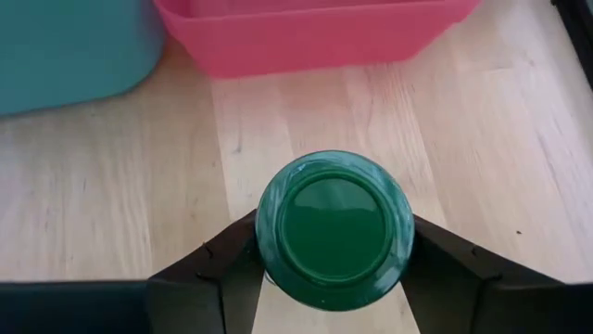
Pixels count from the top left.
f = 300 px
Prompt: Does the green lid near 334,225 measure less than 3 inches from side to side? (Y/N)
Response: Y

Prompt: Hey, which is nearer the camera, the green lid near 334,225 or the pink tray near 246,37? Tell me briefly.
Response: Closer: the green lid

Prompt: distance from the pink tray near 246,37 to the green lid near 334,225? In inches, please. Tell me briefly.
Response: Somewhere around 4.7 inches.

